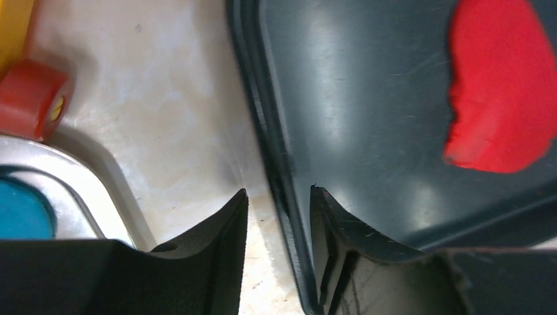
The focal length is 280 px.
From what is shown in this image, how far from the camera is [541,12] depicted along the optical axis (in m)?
0.158

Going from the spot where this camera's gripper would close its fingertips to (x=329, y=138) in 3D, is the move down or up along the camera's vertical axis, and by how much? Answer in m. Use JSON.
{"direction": "up", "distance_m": 0.030}

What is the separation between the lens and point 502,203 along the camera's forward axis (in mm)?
222

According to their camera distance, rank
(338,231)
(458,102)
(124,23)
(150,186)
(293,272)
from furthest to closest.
(293,272) → (458,102) → (150,186) → (124,23) → (338,231)

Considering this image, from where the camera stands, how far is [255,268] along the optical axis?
0.188 m

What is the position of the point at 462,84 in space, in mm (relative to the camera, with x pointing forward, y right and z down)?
(163, 103, -42)

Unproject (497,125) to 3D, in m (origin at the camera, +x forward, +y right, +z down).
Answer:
(0.182, 0.139, -0.021)

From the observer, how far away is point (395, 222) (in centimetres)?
20.1

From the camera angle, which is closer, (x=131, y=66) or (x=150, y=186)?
(x=131, y=66)

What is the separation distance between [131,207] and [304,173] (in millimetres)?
94

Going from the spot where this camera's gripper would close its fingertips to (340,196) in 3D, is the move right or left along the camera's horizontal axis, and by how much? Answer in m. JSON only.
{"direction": "right", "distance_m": 0.036}

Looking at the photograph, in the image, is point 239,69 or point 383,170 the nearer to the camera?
point 239,69

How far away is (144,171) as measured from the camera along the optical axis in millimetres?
139

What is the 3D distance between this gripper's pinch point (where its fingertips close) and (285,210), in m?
0.027

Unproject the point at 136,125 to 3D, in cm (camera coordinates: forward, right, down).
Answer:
(12.8, -6.6, -1.4)

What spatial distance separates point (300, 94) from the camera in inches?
5.59

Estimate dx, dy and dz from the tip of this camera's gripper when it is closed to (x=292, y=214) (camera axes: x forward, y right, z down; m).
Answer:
(0.026, 0.006, 0.016)

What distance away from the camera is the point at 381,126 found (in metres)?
0.163

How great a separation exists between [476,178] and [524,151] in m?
0.038

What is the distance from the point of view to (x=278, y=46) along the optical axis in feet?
0.425

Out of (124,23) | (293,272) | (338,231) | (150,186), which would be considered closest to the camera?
(338,231)

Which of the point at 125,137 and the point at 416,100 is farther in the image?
the point at 416,100

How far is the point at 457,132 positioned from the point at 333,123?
8.6 cm

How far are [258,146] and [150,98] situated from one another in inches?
2.19

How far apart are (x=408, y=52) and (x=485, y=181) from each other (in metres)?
0.124

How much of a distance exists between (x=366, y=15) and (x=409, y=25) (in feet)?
0.083

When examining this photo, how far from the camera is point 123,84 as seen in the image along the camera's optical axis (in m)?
0.119
